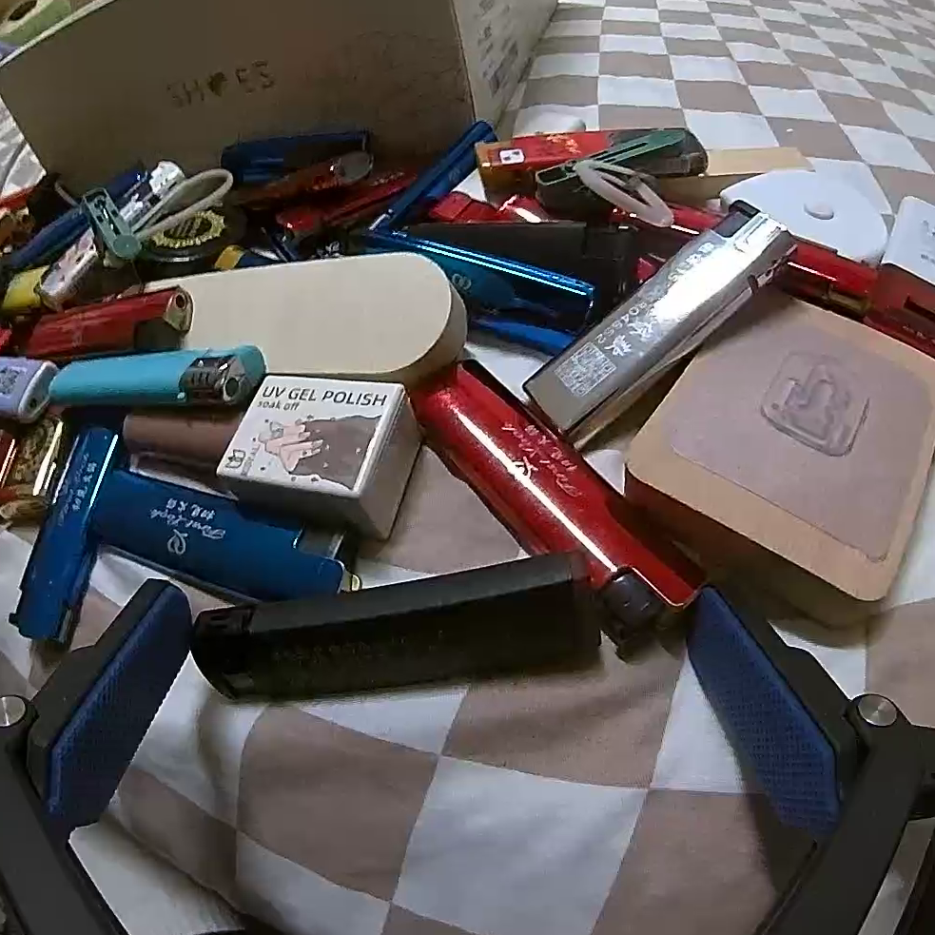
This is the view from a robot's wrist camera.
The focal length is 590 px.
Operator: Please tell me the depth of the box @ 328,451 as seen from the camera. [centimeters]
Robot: The camera is 12.4 centimeters from the box @ 328,451.
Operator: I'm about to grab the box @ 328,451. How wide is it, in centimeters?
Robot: About 4.2 centimeters across.
